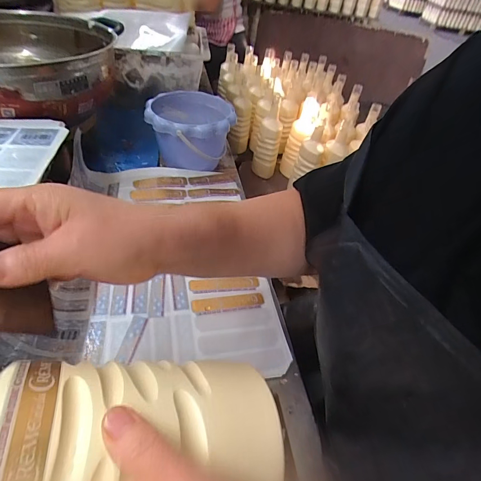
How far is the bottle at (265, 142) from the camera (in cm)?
115.6
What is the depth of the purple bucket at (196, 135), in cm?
65.1
